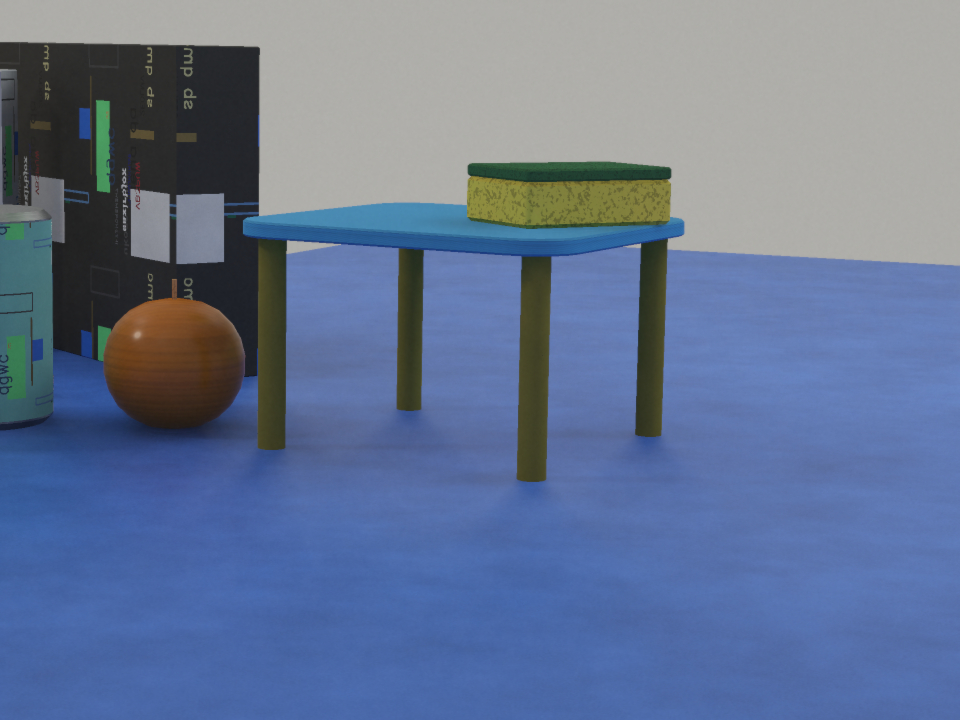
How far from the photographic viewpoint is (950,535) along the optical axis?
876 mm

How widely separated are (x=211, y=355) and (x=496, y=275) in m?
0.825

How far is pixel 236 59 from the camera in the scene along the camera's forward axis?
1.229 m

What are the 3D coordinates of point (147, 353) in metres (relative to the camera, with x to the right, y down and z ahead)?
(-0.165, -0.003, 1.050)

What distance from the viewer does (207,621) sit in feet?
2.370

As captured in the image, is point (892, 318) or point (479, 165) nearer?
point (479, 165)

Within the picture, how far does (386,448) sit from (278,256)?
4.29 inches

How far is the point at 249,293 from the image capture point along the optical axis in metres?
1.254

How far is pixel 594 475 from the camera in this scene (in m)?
0.986

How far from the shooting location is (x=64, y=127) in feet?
4.355

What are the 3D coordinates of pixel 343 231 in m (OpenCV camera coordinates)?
(-0.064, -0.060, 0.986)

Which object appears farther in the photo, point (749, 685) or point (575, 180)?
point (575, 180)

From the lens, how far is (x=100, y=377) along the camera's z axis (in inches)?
49.16

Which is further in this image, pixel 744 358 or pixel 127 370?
pixel 744 358

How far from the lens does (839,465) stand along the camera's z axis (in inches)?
40.23

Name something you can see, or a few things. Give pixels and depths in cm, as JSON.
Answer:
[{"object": "box", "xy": [141, 179], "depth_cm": 125.0}]

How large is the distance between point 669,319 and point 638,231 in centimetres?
56.5

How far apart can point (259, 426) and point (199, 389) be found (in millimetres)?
43
